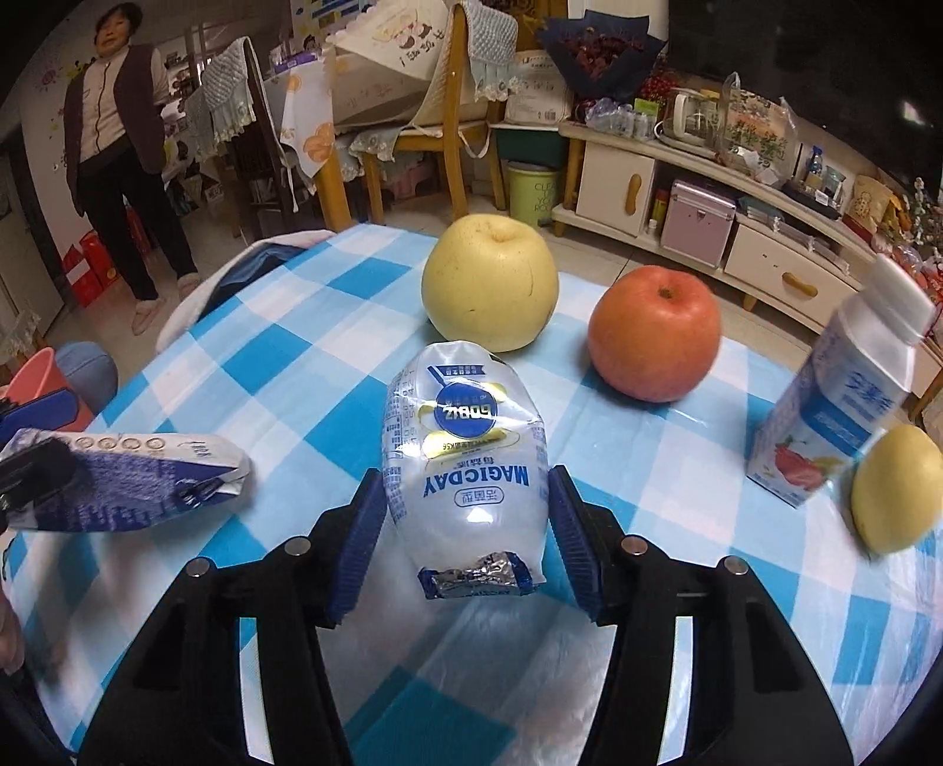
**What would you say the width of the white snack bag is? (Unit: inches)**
2.2 inches

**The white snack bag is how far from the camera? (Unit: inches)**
4.4 inches

